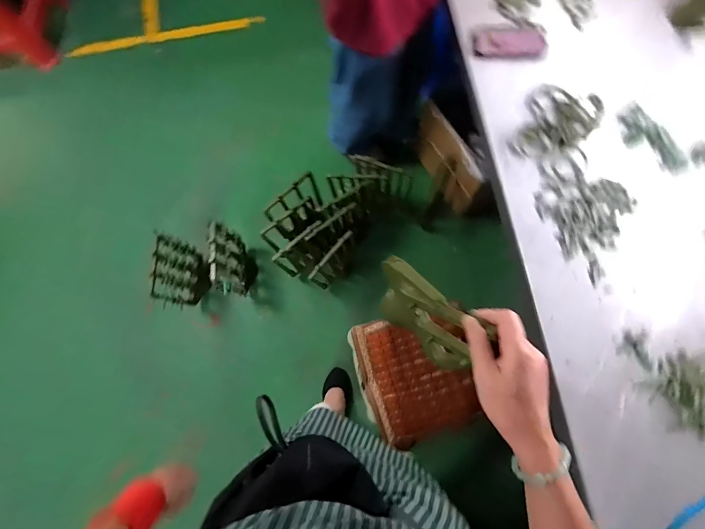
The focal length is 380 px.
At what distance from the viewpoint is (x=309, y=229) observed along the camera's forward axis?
121.1cm

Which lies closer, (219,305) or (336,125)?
(336,125)

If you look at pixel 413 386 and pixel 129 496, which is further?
pixel 413 386

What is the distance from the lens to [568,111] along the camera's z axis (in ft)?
2.490

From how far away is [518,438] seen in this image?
35.2 centimetres

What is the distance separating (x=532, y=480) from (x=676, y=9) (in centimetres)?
106.2

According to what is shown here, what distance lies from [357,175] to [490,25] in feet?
1.891

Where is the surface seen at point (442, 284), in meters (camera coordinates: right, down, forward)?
(0.344, 0.077, 1.439)

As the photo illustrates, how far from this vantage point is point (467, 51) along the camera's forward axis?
832mm

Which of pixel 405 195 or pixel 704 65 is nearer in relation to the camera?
pixel 704 65

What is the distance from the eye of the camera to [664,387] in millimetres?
663

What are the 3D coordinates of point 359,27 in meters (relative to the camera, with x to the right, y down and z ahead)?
(0.015, -0.529, 0.842)

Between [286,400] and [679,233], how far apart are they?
4.236 ft

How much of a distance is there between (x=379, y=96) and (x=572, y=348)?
2.923 feet

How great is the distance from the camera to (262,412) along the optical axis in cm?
51.1

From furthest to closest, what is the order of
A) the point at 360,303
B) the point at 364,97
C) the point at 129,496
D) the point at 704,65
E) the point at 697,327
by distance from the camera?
the point at 360,303 > the point at 364,97 > the point at 704,65 > the point at 697,327 > the point at 129,496

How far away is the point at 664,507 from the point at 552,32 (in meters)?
0.946

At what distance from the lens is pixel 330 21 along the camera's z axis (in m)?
0.873

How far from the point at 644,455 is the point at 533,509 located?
0.441 m

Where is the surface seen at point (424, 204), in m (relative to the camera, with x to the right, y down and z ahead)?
(0.267, -0.225, 1.410)

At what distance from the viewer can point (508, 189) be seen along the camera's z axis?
755mm

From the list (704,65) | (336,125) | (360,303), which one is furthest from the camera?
(360,303)

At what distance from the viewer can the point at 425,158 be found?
1.430 metres
